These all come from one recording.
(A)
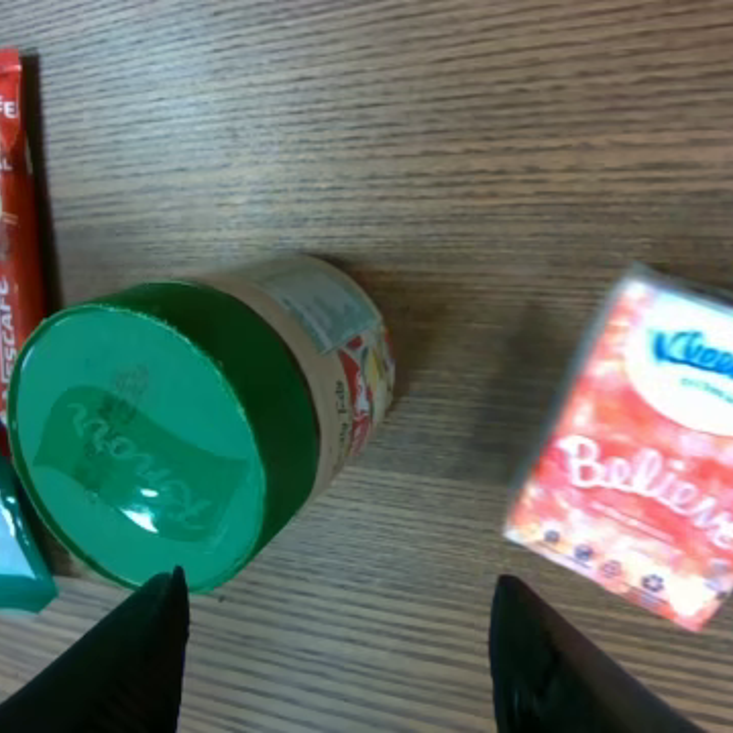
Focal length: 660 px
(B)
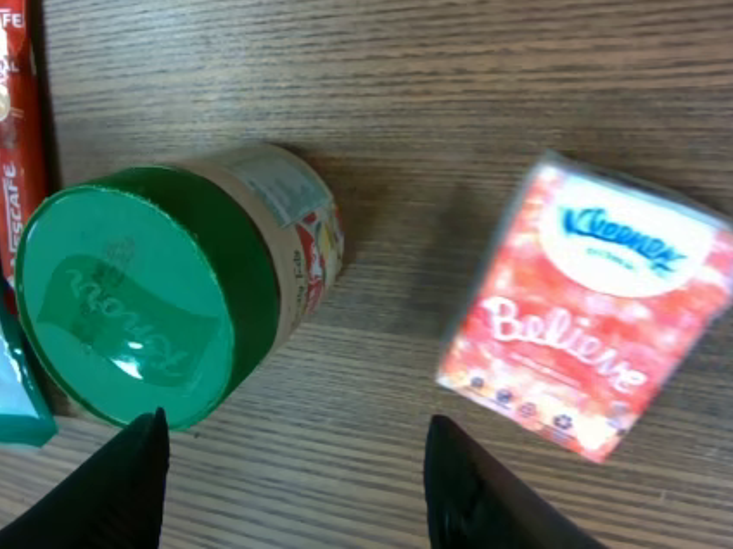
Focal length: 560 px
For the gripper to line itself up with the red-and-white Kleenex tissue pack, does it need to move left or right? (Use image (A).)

Right

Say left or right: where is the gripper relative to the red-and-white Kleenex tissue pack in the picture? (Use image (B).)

Left

